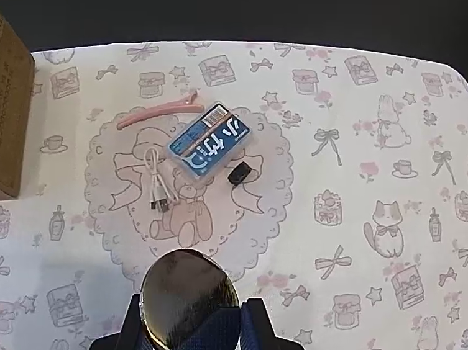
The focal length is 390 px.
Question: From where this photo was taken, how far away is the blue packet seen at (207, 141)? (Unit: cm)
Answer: roughly 38.2 cm

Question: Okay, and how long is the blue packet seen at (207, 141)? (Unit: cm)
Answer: roughly 7.4 cm

